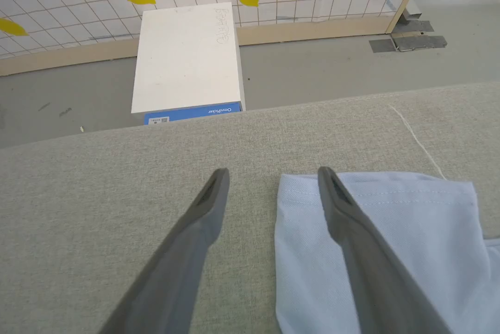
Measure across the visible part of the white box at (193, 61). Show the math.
True span ≈ 22.8 cm
Edge pixels: (136, 68), (239, 56)
Apparent span = √((239 − 136)² + (68 − 56)²) = 104 px
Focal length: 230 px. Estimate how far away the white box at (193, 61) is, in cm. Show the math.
Distance = focal length × true span ÷ apparent span = 230 × 22.8 ÷ 104 = 50.4 cm
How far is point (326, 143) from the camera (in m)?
0.188
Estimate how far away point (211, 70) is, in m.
0.482
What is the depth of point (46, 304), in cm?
14.5
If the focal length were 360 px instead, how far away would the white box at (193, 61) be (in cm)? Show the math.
Distance = focal length × true span ÷ apparent span = 360 × 22.8 ÷ 104 = 78.9 cm
